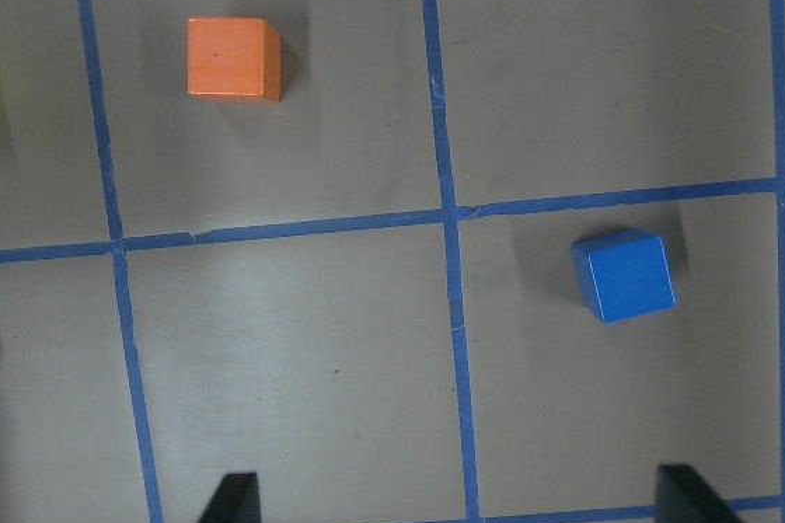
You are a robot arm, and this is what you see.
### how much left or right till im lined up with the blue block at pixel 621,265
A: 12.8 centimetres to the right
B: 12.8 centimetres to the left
A

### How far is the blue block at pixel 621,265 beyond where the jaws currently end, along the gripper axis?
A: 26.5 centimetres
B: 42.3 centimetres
A

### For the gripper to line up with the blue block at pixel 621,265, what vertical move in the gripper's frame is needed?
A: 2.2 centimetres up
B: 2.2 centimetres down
A

